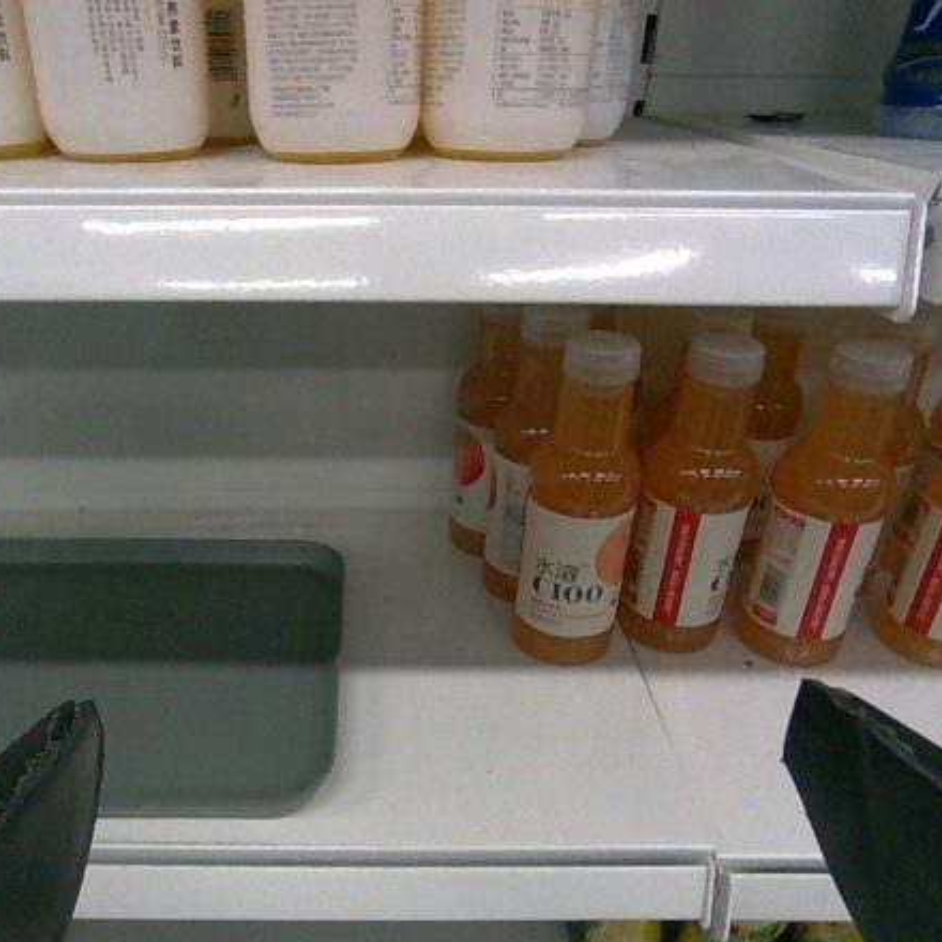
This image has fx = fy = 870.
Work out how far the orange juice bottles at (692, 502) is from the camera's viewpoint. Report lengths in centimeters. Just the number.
49.4
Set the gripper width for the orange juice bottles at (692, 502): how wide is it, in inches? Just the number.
2.5
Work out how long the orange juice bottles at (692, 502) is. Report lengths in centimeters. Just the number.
19.6
